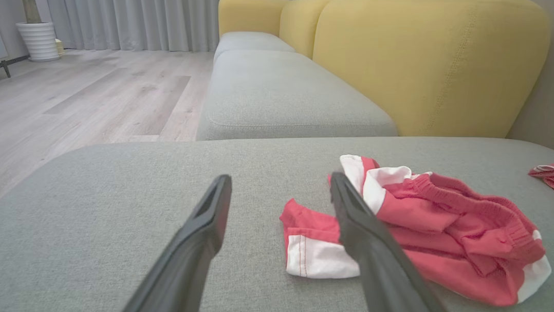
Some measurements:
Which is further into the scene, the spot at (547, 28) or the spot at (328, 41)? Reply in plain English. It's the spot at (328, 41).
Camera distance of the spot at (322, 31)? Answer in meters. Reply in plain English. It's roughly 1.408 meters from the lens.
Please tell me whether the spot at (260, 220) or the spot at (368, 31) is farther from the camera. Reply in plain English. Farther: the spot at (368, 31)
